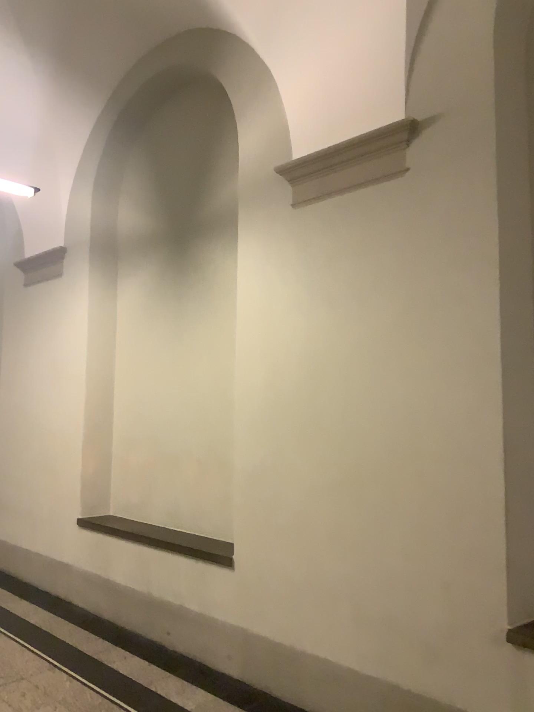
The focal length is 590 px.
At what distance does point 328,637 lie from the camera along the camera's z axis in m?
3.10

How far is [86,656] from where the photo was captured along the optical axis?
375 centimetres

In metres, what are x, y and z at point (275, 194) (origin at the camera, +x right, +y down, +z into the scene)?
(0.06, -0.95, 3.63)

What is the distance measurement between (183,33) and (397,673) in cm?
435

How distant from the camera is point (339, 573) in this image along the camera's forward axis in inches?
121

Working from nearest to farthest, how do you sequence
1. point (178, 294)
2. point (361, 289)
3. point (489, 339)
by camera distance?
point (489, 339)
point (361, 289)
point (178, 294)

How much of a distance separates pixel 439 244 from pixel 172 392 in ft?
8.16

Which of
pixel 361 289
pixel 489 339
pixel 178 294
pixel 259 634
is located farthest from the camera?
pixel 178 294

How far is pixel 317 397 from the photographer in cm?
328

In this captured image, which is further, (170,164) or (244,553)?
(170,164)

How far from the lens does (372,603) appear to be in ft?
9.64

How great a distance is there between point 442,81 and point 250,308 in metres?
1.64

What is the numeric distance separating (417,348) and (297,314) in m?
0.80

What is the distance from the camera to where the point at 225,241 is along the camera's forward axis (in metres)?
4.38

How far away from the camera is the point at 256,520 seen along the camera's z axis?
3.54m

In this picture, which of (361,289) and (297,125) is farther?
(297,125)

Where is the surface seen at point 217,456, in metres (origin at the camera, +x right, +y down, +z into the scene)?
(-0.35, 0.77, 4.20)

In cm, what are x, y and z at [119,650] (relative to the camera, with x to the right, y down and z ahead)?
(-96, 198, 386)

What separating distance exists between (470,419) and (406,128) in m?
1.50

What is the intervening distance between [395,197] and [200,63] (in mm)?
2125

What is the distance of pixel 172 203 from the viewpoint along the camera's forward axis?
15.6 ft

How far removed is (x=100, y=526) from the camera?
4680 mm

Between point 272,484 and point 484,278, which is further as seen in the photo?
point 272,484
